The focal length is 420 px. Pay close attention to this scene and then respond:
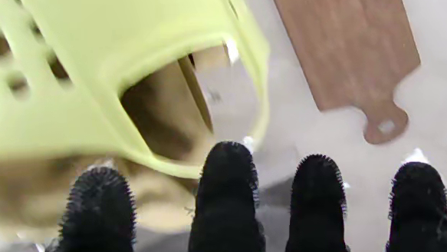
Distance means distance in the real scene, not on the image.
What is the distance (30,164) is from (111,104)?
1.85 inches

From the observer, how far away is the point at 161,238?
486 mm

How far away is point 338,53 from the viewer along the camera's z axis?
49.0 cm

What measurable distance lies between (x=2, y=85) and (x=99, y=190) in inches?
4.11

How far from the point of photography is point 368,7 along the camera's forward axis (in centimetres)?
48.8

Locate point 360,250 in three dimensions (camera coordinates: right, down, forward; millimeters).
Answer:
(176, 161, 519)

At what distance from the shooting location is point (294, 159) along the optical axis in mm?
494

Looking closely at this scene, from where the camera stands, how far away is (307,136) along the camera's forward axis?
49.5 cm

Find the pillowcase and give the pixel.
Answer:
(27, 193)

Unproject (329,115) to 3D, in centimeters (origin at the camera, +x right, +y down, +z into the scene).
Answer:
(12.9, -1.2, 49.6)

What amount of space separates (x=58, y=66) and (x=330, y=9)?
0.366 m

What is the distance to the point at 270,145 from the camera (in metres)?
0.490

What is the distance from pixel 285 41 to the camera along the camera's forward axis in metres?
0.481

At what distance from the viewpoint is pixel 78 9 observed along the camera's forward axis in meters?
0.191

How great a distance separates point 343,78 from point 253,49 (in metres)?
0.293
